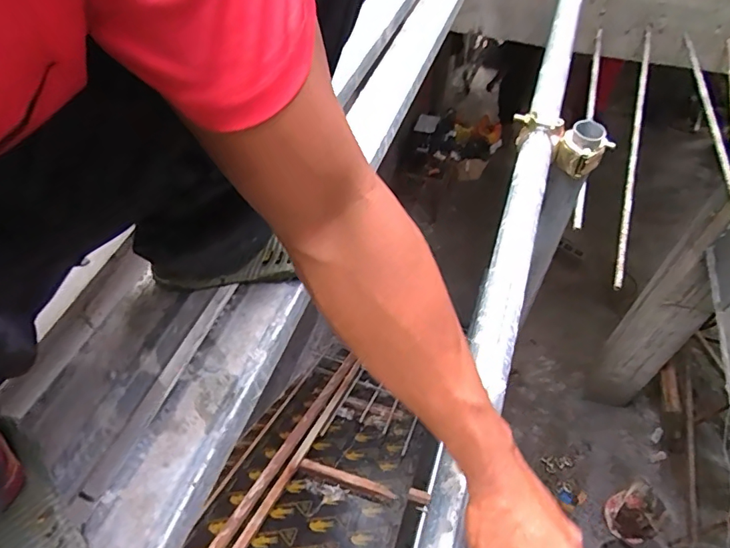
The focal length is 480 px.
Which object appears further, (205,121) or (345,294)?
(345,294)

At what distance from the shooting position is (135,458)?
468 millimetres

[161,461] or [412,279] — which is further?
[161,461]

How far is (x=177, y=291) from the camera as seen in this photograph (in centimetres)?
59.3

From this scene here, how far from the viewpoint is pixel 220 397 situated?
0.505 m

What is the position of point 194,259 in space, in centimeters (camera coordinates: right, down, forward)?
(-16.3, -1.3, 48.1)

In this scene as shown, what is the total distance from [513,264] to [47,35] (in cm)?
50.2

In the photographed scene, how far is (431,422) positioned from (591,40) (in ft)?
8.396

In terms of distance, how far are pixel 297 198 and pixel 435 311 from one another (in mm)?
114

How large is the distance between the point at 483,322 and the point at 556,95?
0.557 meters

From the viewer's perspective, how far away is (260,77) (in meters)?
0.229

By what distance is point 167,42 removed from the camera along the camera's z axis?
0.212m

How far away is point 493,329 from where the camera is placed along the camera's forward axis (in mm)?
522

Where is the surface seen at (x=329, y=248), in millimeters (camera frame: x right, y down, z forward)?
(-21, -15, 298)

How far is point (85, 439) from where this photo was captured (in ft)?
1.588

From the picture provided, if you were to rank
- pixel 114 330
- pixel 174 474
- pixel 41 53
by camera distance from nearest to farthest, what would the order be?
pixel 41 53 < pixel 174 474 < pixel 114 330

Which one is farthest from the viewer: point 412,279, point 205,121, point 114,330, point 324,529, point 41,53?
point 324,529

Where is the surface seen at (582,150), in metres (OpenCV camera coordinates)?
(0.331, -0.186, 0.718)

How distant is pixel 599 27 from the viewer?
2.362 metres

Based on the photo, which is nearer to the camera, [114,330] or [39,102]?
[39,102]

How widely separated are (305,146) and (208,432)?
341mm

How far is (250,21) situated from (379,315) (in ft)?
0.557

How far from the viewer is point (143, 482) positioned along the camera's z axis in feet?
1.496
